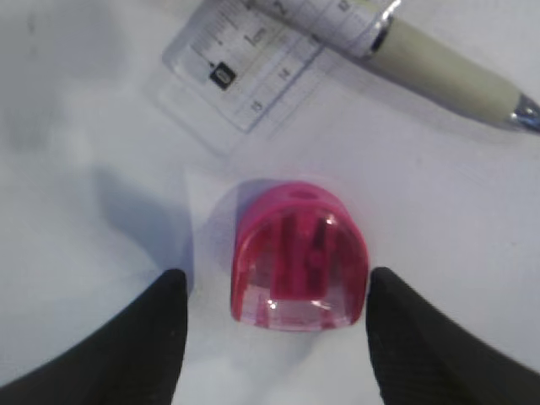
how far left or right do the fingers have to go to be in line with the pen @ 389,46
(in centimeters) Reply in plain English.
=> The left-right offset of the pen @ 389,46 with respect to the end effector is 2.6 centimeters right.
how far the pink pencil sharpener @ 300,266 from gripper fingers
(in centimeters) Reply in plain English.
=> The separation between the fingertips and the pink pencil sharpener @ 300,266 measures 1.8 centimeters.
